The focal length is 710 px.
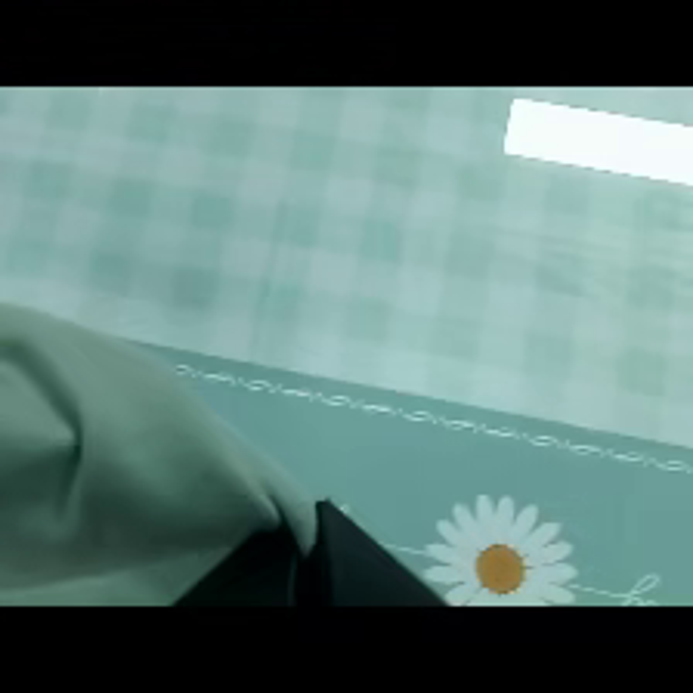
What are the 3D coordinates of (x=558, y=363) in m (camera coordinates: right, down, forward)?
(0.221, -0.019, 0.609)

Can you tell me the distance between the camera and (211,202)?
65.7 centimetres

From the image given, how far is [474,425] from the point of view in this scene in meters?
0.593

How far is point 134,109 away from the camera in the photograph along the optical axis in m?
0.683

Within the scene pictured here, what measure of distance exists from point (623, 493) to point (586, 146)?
321mm

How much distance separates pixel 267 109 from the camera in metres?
0.681

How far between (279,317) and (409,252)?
132mm

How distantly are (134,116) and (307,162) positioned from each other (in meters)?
0.174

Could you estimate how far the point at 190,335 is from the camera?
2.060 feet

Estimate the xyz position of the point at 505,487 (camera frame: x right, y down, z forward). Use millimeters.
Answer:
(167, 83, 577)

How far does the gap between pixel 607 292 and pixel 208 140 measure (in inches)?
15.39

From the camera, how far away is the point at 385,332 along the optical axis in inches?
24.48

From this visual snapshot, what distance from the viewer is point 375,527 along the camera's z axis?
1.881ft

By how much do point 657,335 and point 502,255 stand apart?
148 millimetres

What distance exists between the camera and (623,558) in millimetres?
560

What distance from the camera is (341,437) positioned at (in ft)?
1.952

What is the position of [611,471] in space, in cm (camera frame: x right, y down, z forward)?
(25.3, 7.0, 58.0)

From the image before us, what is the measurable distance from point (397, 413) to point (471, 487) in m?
0.086
